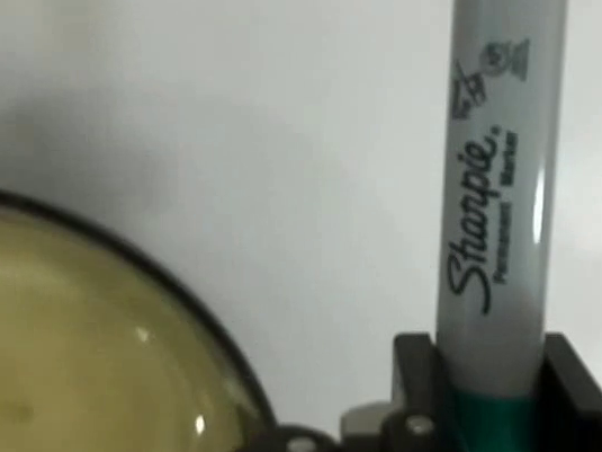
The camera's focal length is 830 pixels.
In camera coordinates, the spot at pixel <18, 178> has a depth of 28.0 centimeters.
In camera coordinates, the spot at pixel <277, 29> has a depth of 26.3 centimeters.
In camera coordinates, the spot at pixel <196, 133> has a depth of 27.4 centimeters.
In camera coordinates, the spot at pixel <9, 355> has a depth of 28.9 centimeters.
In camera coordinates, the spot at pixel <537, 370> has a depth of 15.2 centimeters.
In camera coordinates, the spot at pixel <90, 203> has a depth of 28.3 centimeters.
